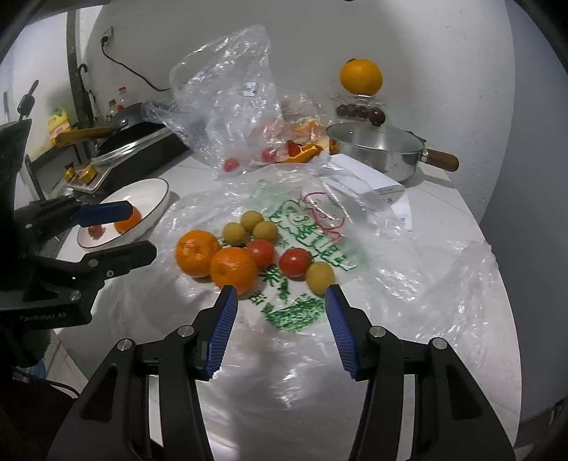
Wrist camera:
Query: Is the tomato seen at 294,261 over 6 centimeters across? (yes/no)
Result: no
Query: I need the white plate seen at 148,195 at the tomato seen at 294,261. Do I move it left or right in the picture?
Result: right
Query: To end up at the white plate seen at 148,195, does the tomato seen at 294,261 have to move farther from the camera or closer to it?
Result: farther
